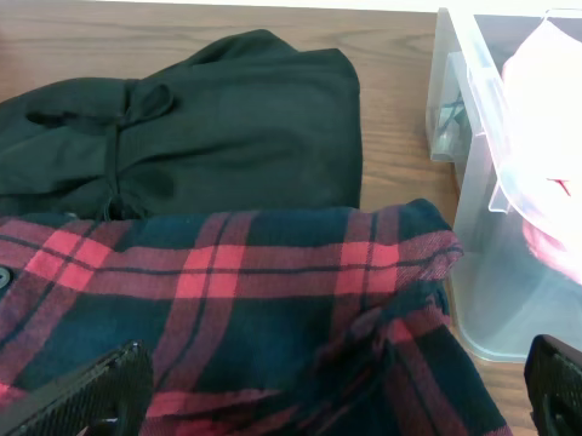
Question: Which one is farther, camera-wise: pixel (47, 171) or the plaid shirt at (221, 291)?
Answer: pixel (47, 171)

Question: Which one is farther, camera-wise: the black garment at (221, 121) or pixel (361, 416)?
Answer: black garment at (221, 121)

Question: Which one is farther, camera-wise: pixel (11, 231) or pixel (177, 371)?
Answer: pixel (11, 231)

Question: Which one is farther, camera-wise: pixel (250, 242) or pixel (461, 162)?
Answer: pixel (461, 162)

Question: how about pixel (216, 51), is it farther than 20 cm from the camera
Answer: Yes

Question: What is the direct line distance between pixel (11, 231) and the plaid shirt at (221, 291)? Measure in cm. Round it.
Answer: 12

